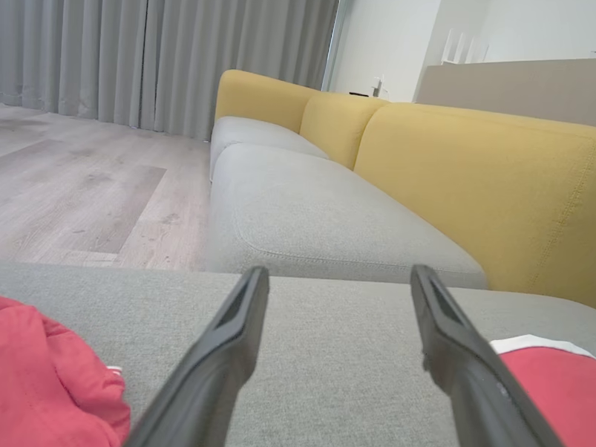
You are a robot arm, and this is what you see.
depth from camera for pixel x=249, y=106
Use feet. Leave out the unit. -> 8.9
pixel x=20, y=333 vs pixel x=189, y=139, which is further away -> pixel x=189, y=139
How much is the distance from pixel x=468, y=113 to pixel x=189, y=139? Use feet. Leave out the unit. -> 8.8
If you stretched a string from pixel x=404, y=347 straight to pixel x=188, y=46, how long would it be? Use feet. Leave out the unit. -> 11.3
how much further back is pixel x=188, y=46 compared to pixel x=404, y=347
Use feet. Leave out the unit. -> 9.5
Depth to pixel x=34, y=134, please. Use feet. Leave out the unit. -> 7.8
Pixel x=34, y=134 from pixel x=249, y=106, distance? Use feet. Leave out the unit. -> 4.4
